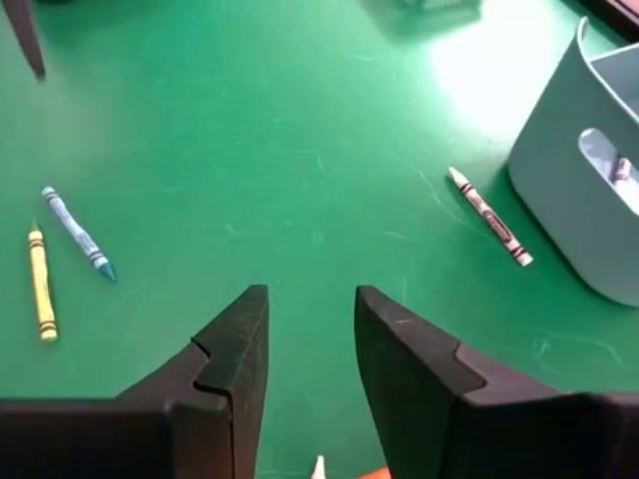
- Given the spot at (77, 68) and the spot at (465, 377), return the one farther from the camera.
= spot at (77, 68)
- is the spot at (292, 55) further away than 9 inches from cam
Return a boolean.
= True
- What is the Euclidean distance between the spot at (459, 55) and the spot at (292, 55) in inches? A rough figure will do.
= 6
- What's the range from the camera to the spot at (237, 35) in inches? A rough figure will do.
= 16
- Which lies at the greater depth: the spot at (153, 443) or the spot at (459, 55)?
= spot at (459, 55)
